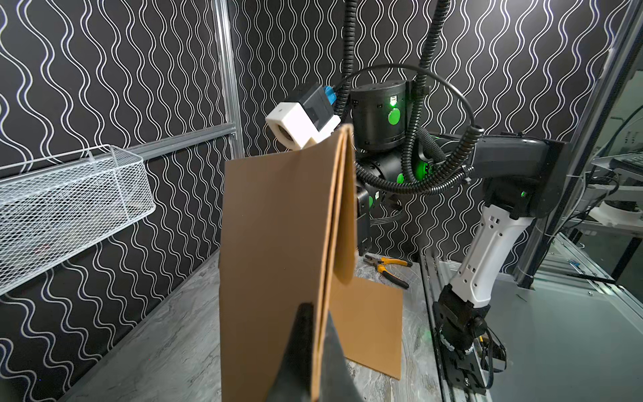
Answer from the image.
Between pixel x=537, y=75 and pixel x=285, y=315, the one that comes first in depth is pixel x=285, y=315.
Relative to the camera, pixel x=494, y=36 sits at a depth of 53.2 centimeters.
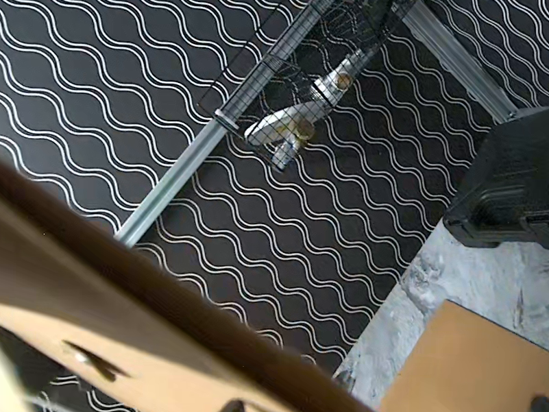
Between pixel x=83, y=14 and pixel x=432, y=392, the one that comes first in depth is pixel x=432, y=392.
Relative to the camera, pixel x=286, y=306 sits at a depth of 84.6 centimeters.
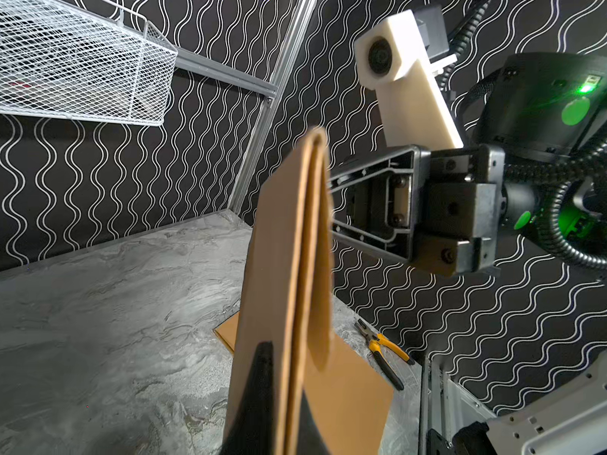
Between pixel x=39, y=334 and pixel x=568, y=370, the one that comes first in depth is pixel x=39, y=334.
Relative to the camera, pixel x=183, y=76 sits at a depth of 51.3 centimeters.
